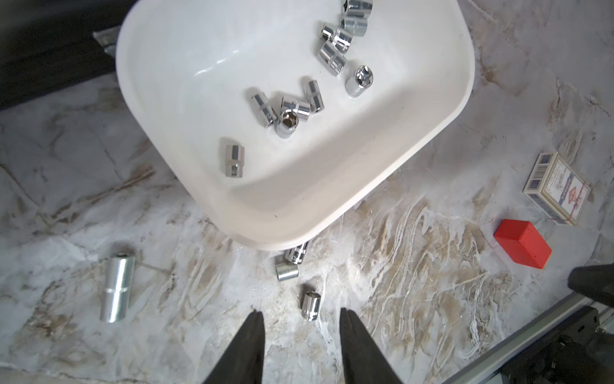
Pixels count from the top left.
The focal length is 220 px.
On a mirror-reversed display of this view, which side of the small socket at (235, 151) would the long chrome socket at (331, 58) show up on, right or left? left
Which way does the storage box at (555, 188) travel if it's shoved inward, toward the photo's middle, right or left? left
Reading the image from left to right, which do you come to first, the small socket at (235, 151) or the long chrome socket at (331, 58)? the small socket
